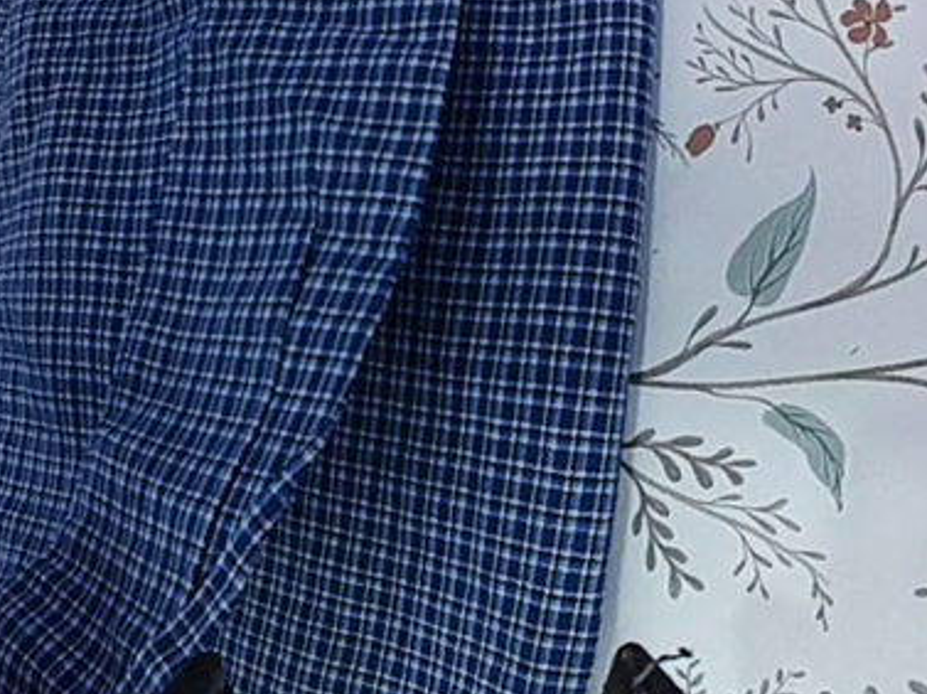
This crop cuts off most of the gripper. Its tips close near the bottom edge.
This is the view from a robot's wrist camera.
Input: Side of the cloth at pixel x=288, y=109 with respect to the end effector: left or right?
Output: left
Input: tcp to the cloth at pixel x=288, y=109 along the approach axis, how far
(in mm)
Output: 151mm
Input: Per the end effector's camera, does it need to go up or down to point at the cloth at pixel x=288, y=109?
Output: up
